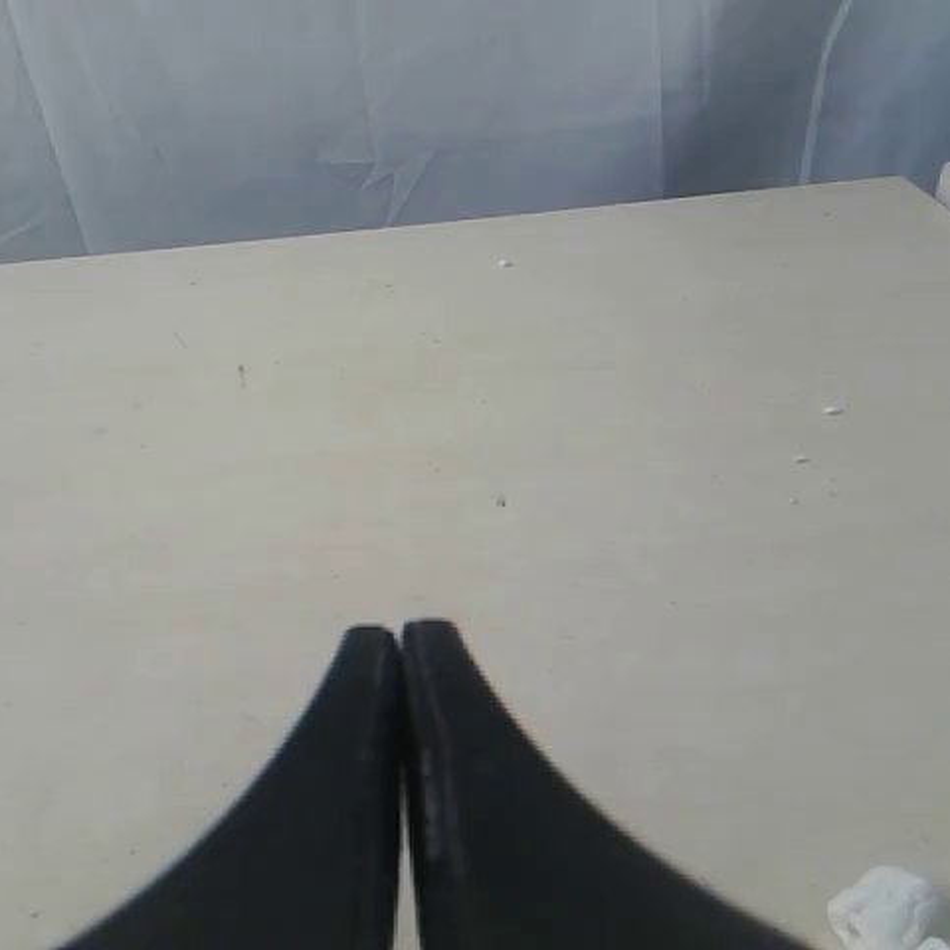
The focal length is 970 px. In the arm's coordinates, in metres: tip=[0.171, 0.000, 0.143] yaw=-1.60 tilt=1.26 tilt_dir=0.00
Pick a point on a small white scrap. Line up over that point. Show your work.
Small white scrap: pixel (889, 909)
Going straight down, the gripper lands: below the picture
Gap right in the picture ~ 0.118 m
Gap up in the picture ~ 0.047 m
Picture right, in the arm's axes = (cos(yaw), sin(yaw)) = (cos(-1.60), sin(-1.60)) = (-0.029, -1.000)
Picture up, in the arm's axes = (-sin(yaw), cos(yaw)) = (1.000, -0.029)
Move = gap right * picture right + gap up * picture up = 0.118 * (-0.029, -1.000) + 0.047 * (1.000, -0.029) = (0.044, -0.119) m
Goal = tip + move = (0.171, 0.000) + (0.044, -0.119) = (0.215, -0.119) m
Distance to move = sqrt(0.044**2 + (-0.119)**2) = 0.127 m
Already lined up (within 0.02 m)? 0.127 >= 0.02, so no
